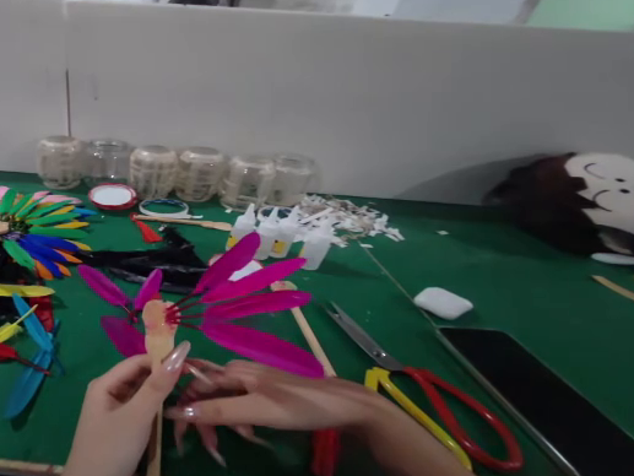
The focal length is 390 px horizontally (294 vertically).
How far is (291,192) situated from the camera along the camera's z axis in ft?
2.487

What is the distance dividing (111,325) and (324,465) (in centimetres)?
19.5

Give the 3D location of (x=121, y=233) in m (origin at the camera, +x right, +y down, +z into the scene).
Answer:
(-0.260, 0.000, 0.511)

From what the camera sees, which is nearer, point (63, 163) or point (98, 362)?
point (98, 362)

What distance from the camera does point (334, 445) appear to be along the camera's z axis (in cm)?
35.1

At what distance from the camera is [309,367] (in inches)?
8.85

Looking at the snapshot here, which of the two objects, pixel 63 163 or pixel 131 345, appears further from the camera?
pixel 63 163

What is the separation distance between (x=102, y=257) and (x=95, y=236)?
62 mm

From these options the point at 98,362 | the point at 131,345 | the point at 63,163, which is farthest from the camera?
the point at 63,163

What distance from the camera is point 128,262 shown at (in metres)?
0.453

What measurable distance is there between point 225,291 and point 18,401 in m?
0.209

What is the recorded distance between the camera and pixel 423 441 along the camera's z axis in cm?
29.1

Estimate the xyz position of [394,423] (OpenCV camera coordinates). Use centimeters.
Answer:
(3.7, 14.2, 29.1)

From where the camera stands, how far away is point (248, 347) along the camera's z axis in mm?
244

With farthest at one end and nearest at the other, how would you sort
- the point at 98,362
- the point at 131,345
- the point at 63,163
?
the point at 63,163 > the point at 98,362 > the point at 131,345

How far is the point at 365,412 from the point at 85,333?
0.236m

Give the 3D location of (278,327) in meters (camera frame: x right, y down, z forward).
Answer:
(-0.040, 0.127, 0.458)

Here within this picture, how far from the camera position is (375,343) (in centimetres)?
47.5

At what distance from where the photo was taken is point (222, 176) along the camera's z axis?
657 mm

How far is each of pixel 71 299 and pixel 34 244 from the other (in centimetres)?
12.3

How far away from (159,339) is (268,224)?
0.297m

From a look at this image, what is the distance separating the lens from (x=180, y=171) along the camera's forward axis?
632 mm
